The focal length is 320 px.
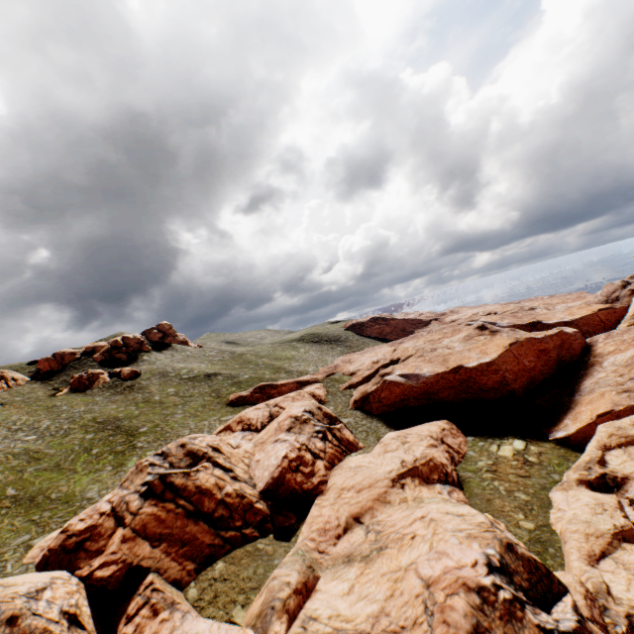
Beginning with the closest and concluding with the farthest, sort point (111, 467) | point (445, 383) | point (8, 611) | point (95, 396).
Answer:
1. point (8, 611)
2. point (111, 467)
3. point (445, 383)
4. point (95, 396)

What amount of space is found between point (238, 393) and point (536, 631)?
50054 millimetres

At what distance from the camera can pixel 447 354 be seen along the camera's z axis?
5656cm

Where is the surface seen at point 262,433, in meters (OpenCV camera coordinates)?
(-7.44, 15.74, 42.88)

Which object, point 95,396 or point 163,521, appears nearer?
point 163,521

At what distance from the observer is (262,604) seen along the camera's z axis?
20.6 m

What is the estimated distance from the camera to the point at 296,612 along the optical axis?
66.3 ft

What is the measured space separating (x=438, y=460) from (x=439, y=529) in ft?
40.7

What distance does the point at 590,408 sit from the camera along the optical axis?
38000mm

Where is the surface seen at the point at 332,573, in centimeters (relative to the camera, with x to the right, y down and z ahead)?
(114, 1896, 2347)

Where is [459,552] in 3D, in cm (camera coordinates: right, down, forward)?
(842, 1394, 1878)

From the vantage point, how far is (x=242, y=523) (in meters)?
28.1

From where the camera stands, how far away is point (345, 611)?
19547 mm

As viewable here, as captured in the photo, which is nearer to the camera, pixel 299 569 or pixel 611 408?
pixel 299 569

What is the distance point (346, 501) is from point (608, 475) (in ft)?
78.3

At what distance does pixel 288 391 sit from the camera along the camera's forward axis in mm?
58250

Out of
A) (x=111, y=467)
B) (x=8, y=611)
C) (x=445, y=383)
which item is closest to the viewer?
(x=8, y=611)

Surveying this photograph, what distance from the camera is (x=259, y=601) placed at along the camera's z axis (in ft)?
69.8

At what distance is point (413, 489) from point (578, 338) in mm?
46558

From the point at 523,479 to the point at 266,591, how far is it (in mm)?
27129

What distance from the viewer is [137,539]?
2452 cm

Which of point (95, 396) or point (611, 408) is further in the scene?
point (95, 396)

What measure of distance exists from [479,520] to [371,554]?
317 inches
